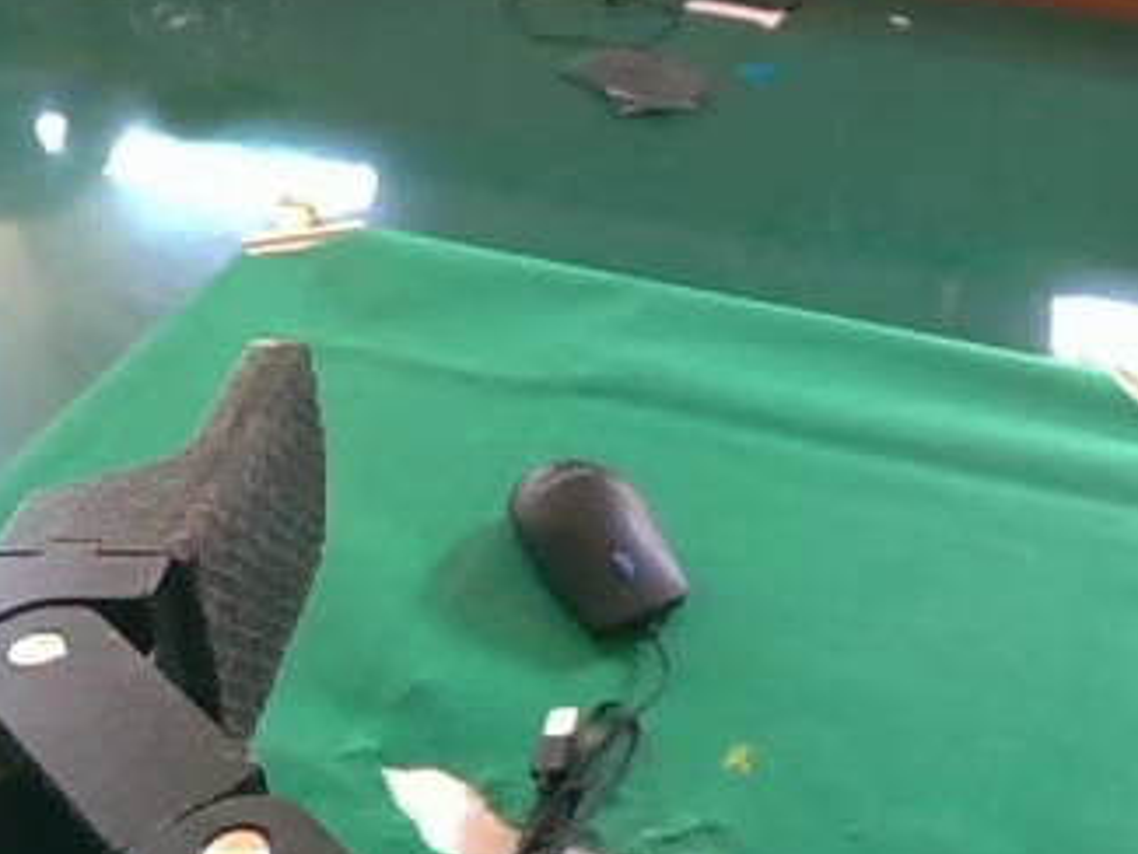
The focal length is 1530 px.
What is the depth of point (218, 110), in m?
2.822
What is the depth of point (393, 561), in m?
0.724
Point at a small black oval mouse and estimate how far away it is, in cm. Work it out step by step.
Pixel: (593, 544)
Edges: (552, 464), (644, 633)
Size in the image = √((644 − 552)² + (633 − 464)²) = 192 px
Real size ≈ 9.3 cm
Distance from the camera = focal length × real size / size in the image = 1530 × 9.3 / 192 = 74.1 cm
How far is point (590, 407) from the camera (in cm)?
82.8
